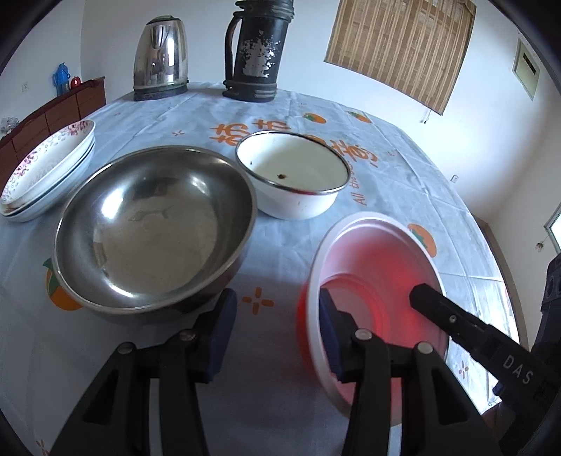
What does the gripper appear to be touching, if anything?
The black fingers on the right appear to be touching a tilted pink cup with a pale rim.

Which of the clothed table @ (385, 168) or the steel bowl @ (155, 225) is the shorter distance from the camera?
The steel bowl.

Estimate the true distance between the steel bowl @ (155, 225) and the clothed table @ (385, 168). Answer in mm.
Approximately 350 millimetres.

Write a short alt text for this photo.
Black robotic fingers reach over a table with a patterned cloth, where bowls, dishes and other kitchenware are set out.

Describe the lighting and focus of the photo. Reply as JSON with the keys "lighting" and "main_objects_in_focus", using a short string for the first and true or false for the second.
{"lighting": "bright indoor light", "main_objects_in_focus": true}

